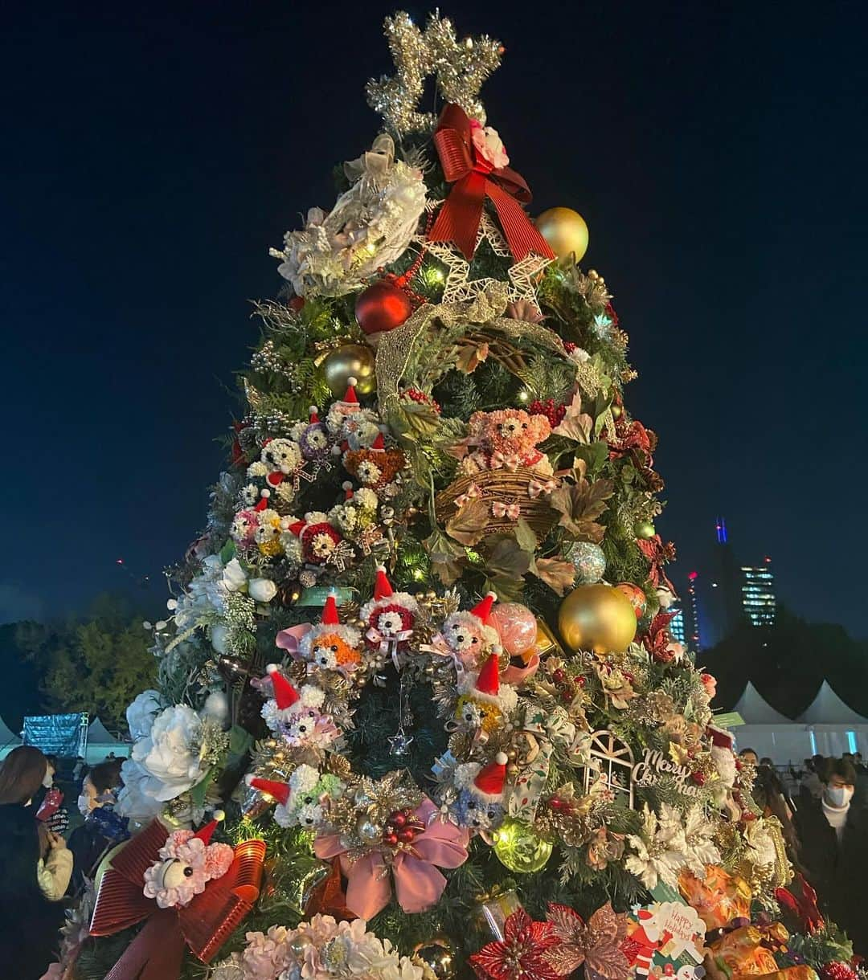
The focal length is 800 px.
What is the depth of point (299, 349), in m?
1.677
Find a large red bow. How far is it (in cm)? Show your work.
Position in the image: (476, 190)
Endpoints: (440, 118), (520, 261)
Size in the image = √((520 − 440)² + (261 − 118)²) = 164 px
Real size ≈ 37.1 cm
Distance = focal length × real size / size in the image = 800 × 37.1 / 164 = 181.0 cm
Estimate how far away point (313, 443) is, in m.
1.529
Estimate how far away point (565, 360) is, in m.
1.653
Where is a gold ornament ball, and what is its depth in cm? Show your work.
Position in the image: (596, 619)
Endpoints: (558, 611), (635, 627)
Size in the image = √((635 − 558)² + (627 − 611)²) = 79 px
Real size ≈ 14.1 cm
Distance = focal length × real size / size in the image = 800 × 14.1 / 79 = 142.8 cm
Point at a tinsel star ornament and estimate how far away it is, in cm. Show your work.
Position in the image: (427, 62)
Endpoints: (368, 102), (498, 41)
Size in the image = √((498 − 368)² + (102 − 41)²) = 144 px
Real size ≈ 33.8 cm
Distance = focal length × real size / size in the image = 800 × 33.8 / 144 = 187.8 cm
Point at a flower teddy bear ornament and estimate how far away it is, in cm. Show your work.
Position in the image: (505, 441)
Endpoints: (459, 444), (550, 434)
Size in the image = √((550 − 459)² + (444 − 434)²) = 92 px
Real size ≈ 17.1 cm
Distance = focal length × real size / size in the image = 800 × 17.1 / 92 = 148.7 cm
